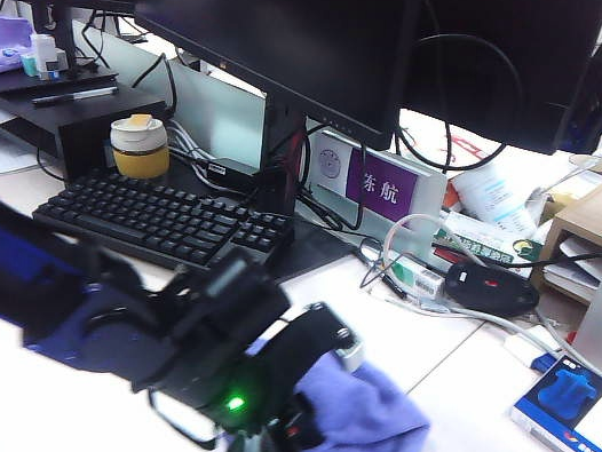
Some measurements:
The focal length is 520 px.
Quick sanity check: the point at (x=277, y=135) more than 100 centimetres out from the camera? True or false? false
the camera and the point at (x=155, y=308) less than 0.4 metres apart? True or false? true
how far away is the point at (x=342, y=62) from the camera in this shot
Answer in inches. 18.8
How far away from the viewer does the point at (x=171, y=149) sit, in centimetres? 95.7
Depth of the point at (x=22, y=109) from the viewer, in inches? 33.1
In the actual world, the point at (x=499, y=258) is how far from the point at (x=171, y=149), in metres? 0.597
